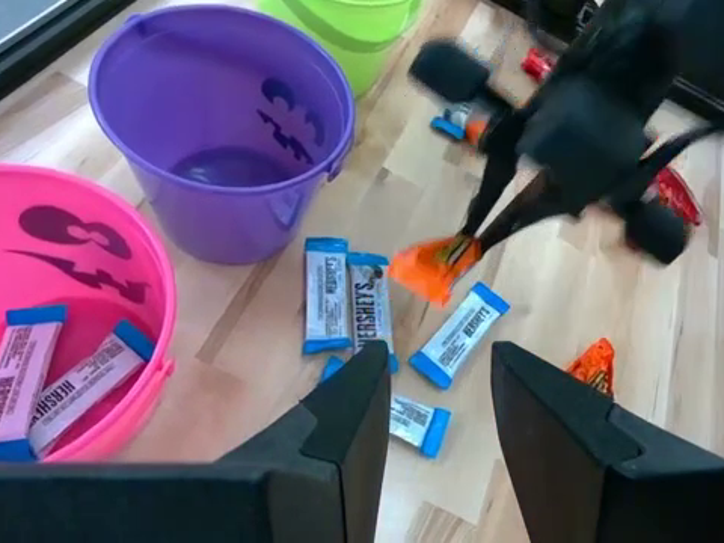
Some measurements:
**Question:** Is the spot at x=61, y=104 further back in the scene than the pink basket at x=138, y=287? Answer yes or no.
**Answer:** yes

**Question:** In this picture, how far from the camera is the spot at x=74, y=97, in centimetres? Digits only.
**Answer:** 40.2

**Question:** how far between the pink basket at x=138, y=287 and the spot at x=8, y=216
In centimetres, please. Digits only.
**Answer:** 7.2

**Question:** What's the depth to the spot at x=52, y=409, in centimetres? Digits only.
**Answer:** 28.4

